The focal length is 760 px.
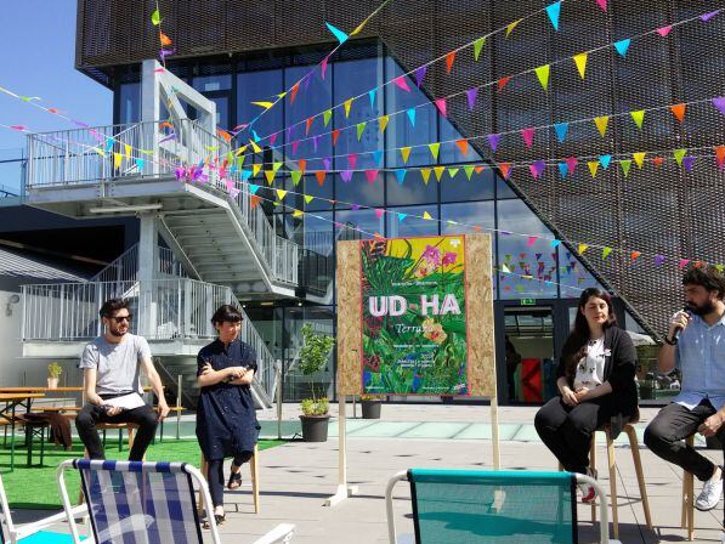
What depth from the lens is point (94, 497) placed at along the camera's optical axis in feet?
8.64

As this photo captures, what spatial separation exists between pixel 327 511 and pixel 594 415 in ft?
7.54

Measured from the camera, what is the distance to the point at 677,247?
17.9 meters

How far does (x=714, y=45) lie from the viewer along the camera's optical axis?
710 inches

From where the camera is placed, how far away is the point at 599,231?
59.9 feet

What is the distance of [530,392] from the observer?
1925cm

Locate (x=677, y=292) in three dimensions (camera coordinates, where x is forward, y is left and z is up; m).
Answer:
(17.69, -7.27, -0.46)

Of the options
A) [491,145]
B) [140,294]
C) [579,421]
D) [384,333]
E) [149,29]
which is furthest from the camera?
[149,29]

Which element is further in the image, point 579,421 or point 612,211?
point 612,211

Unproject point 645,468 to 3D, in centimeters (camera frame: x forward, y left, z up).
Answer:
(857, -317, -220)

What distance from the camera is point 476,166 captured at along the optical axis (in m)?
17.7

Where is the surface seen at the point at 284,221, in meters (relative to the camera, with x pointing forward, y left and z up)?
(20.98, 2.15, 1.40)

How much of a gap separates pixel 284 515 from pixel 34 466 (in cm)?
443

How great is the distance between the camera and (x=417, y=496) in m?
2.27

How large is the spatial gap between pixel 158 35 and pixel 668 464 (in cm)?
1794

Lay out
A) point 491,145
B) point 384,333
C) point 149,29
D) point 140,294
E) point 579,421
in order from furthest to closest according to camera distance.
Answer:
1. point 149,29
2. point 491,145
3. point 140,294
4. point 384,333
5. point 579,421

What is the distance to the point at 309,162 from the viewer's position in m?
20.3

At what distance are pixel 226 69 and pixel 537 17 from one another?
864 cm

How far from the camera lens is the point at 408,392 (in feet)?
20.7

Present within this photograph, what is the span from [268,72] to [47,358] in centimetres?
977

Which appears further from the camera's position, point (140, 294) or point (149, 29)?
point (149, 29)

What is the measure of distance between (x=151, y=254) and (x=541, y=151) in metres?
9.63

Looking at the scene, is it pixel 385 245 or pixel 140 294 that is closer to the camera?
pixel 385 245
